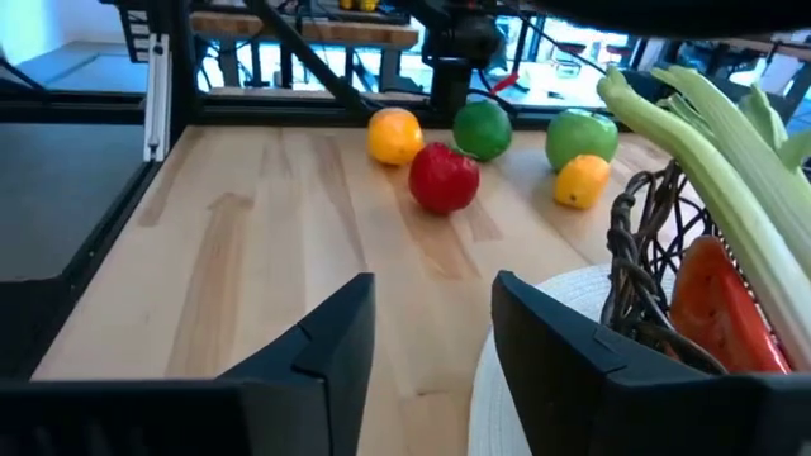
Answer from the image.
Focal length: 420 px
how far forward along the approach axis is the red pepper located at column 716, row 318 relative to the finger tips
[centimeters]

~8.7 cm

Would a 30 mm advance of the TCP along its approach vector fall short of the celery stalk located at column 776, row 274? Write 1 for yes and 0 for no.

1

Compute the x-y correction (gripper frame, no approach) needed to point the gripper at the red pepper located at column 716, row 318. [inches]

Right 6.0 in, down 2.5 in

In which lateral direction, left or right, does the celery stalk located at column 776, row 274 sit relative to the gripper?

Right

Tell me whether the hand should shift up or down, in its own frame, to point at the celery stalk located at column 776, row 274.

Down

